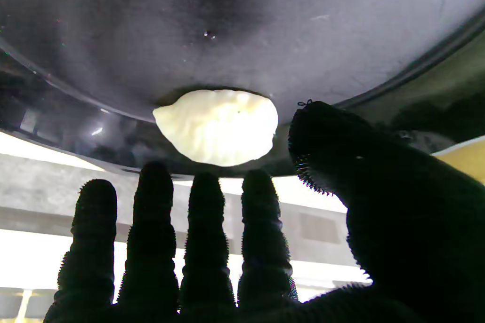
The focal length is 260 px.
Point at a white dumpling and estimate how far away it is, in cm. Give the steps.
Pixel: (219, 123)
Edge pixels: (215, 90), (215, 164)
Size in pixels = 164 − 90 = 74 px
Real size ≈ 3.9 cm
Depth = focal length × real size ÷ size in pixels = 260 × 3.9 ÷ 74 = 13.7 cm
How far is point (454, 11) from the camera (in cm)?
8.2
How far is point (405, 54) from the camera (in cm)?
10.1
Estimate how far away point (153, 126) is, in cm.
17.0
